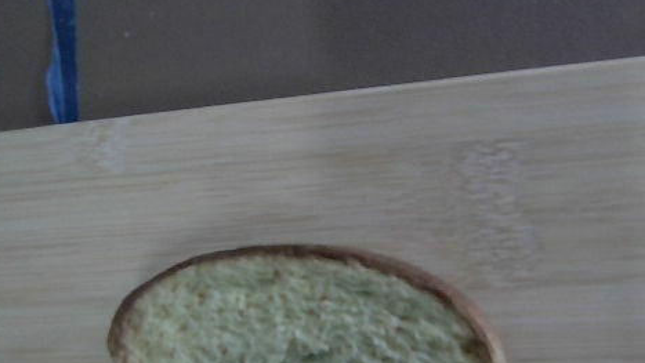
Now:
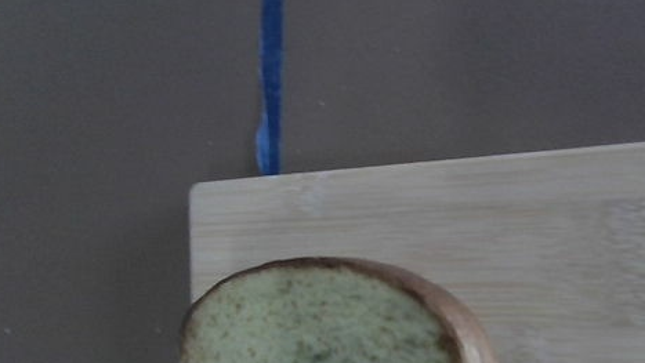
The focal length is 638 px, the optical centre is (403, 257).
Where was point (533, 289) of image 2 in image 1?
[378, 250]
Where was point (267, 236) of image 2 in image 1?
[58, 199]
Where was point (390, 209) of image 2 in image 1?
[207, 160]
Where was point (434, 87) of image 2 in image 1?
[259, 12]
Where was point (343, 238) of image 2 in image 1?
[152, 197]
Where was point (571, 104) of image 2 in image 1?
[418, 31]
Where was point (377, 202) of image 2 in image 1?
[192, 152]
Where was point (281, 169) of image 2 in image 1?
[79, 116]
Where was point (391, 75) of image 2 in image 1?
out of view
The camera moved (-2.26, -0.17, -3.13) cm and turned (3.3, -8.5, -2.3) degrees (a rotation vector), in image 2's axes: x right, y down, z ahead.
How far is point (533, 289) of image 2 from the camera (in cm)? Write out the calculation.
Same point in image 1: (378, 250)
Lens distortion: small
With the camera's turn undone = (378, 250) rotated by (-3.3, 8.5, 2.3) degrees = (473, 288)
Parallax in x = 473 − 533 = -60 px
Pixels from centre = 473 − 403 = 70 px
Depth = (focal length × move right − pixels from centre × move ahead) ÷ parallax = (638 × (-2.26) − 70 × (-3.13)) ÷ (-60) = (-1441.88 − (-219.1)) ÷ (-60) = -1222.78 ÷ (-60) = 20.4 cm
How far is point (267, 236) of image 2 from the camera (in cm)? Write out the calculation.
Same point in image 1: (58, 199)
Lens distortion: small
With the camera's turn undone = (58, 199) rotated by (-3.3, 8.5, 2.3) degrees = (175, 227)
Parallax in x = 175 − 267 = -92 px
Pixels from centre = 175 − 403 = -228 px
Depth = (focal length × move right − pixels from centre × move ahead) ÷ parallax = (638 × (-2.26) − (-228) × (-3.13)) ÷ (-92) = (-1441.88 − 713.64) ÷ (-92) = -2155.52 ÷ (-92) = 23.4 cm
